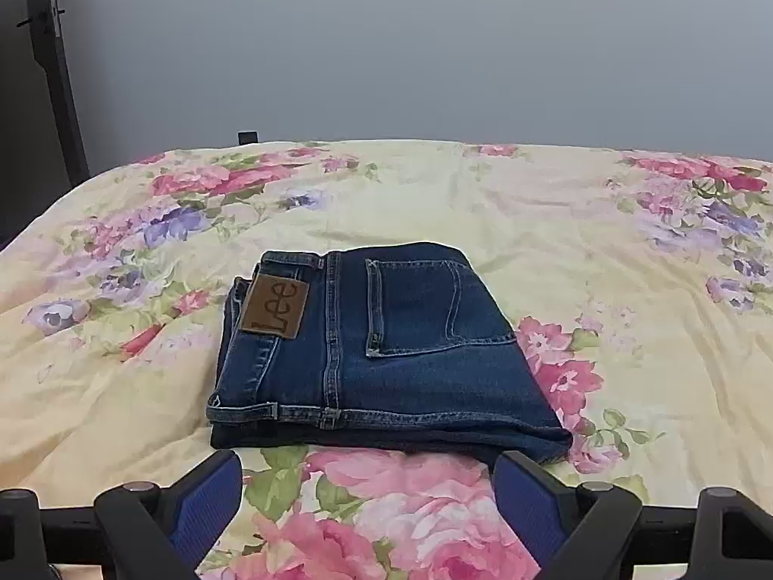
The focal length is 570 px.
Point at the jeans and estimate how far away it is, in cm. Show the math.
Pixel: (403, 354)
Edge pixels: (222, 339), (523, 357)
Size in pixels = √((523 - 222)² + (357 - 339)²) = 302 px
Real size ≈ 27.2 cm
Depth = focal length × real size / size in pixels = 570 × 27.2 / 302 = 51.3 cm
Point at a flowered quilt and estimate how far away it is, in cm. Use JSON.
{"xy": [763, 329], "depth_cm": 51.5}
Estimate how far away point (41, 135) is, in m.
2.089
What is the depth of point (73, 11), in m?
2.014
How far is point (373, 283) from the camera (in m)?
0.555
